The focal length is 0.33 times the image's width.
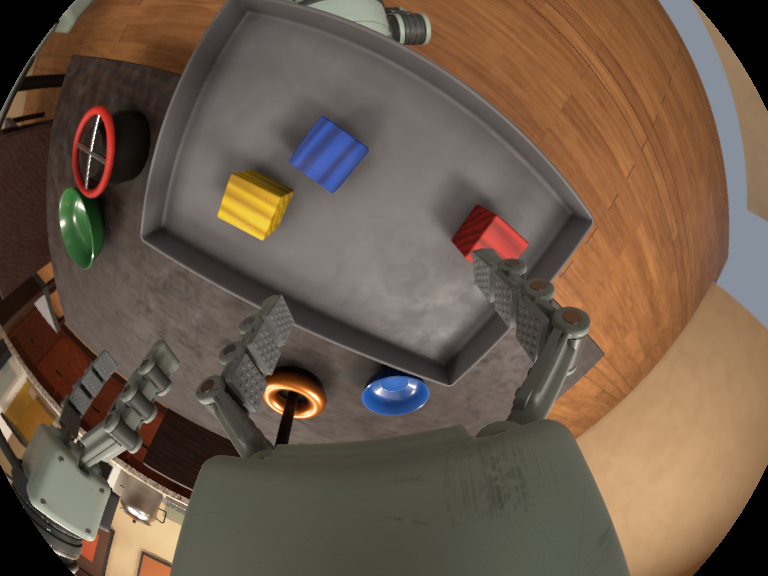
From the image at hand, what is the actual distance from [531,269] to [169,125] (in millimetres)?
491

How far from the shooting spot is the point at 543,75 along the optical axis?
689 millimetres

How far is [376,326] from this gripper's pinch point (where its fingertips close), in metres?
0.209

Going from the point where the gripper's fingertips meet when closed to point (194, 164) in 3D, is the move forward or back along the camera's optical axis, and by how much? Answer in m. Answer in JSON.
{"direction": "forward", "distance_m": 0.075}

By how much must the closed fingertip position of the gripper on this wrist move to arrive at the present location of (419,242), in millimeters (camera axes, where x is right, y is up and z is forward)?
(45, 54, 144)

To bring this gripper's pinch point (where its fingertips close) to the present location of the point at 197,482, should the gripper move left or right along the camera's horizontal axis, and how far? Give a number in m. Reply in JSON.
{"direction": "left", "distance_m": 0.038}

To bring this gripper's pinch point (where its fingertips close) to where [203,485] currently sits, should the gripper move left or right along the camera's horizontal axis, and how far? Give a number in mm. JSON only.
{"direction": "left", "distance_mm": 35}

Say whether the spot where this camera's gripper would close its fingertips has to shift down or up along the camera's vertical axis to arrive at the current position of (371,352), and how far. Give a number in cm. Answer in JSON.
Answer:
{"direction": "down", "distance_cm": 8.4}

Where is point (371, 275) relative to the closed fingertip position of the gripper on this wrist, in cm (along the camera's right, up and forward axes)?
(-1.2, 1.6, 16.3)

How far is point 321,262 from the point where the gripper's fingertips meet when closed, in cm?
17.0

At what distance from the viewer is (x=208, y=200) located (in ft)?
0.821

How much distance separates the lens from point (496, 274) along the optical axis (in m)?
0.112

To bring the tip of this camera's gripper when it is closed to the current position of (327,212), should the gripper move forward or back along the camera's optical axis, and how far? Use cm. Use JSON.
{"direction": "forward", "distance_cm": 12.1}

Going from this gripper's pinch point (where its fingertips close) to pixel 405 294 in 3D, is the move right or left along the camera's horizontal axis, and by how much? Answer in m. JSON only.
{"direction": "right", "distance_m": 0.031}

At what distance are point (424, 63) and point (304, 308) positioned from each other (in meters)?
0.311

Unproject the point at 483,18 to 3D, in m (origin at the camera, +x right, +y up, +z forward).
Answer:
(0.417, 1.130, 0.571)

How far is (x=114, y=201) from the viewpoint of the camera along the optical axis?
228mm

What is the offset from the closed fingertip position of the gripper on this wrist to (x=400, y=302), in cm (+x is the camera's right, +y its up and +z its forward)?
(2.5, -1.9, 18.4)

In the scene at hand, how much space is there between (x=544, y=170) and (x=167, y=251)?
1.525 ft

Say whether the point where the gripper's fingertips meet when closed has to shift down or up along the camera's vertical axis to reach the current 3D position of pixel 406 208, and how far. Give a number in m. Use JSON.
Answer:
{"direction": "up", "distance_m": 0.089}
